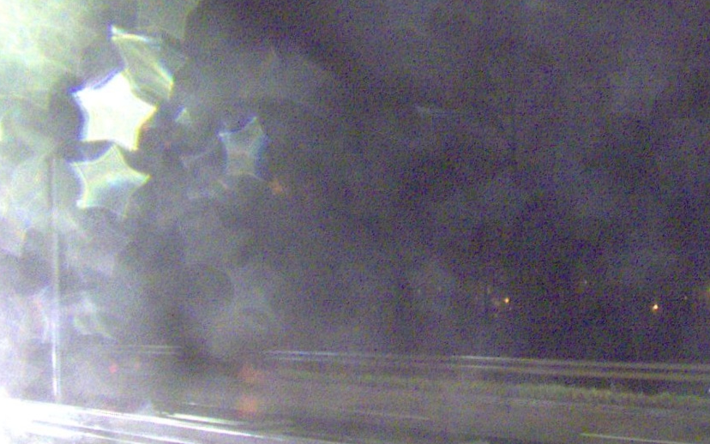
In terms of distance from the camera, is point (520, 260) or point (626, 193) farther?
point (520, 260)

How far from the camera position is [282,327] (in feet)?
106

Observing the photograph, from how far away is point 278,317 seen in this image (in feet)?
114

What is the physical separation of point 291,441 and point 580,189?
33.9 metres

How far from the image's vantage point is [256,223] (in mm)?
55630

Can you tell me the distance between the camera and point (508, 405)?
16.5 metres

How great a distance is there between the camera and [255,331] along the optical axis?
33715mm

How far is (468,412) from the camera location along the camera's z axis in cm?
1479

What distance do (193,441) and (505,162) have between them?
43989 millimetres

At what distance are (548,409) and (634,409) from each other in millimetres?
2005

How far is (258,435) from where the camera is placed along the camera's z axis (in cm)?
617

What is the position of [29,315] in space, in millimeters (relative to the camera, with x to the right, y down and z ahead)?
(-19217, 5598, 55215)

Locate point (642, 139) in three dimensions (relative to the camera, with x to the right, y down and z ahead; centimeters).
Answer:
(1212, -348, 3529)

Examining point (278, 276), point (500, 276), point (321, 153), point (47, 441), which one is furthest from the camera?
point (321, 153)

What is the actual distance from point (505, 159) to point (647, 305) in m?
18.6

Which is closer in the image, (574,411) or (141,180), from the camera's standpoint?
(574,411)

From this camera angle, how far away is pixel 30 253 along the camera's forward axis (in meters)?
60.1

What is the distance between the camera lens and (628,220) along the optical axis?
3633cm

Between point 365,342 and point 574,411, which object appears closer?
point 574,411

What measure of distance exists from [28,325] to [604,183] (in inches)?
1413

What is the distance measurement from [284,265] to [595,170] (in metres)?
13.0

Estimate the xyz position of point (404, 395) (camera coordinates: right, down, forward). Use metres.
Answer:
(1.09, 3.75, 18.90)

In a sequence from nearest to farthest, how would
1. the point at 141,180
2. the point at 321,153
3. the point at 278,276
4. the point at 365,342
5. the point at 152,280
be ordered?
the point at 365,342
the point at 278,276
the point at 152,280
the point at 321,153
the point at 141,180
